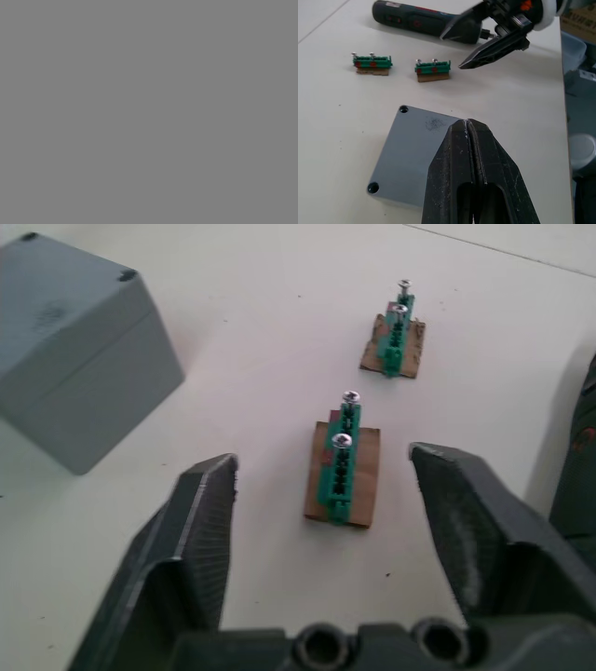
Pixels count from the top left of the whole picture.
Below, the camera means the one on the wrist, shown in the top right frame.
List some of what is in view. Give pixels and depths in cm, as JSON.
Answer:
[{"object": "lid", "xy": [420, 159], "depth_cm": 14.1}]

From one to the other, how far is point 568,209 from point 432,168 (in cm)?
19.9

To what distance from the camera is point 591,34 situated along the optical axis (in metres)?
1.123

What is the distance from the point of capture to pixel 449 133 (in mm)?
78

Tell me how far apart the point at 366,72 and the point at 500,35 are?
177mm

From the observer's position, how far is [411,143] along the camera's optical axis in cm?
14.7

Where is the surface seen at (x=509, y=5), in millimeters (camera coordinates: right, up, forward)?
(69, 116, 201)

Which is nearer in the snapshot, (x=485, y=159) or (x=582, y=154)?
(x=485, y=159)

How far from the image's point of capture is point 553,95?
272mm

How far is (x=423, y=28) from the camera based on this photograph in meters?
0.283

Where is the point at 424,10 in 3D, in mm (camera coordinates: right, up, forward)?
(-33, 151, 275)

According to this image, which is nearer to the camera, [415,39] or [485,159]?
[485,159]

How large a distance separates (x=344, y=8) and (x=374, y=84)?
193 millimetres

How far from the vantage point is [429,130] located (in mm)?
155

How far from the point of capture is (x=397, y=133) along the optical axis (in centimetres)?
15.0

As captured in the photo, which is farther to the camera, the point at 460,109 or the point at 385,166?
the point at 460,109

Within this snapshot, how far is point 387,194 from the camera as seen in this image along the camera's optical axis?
0.414 ft

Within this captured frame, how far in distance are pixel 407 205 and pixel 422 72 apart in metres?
0.165
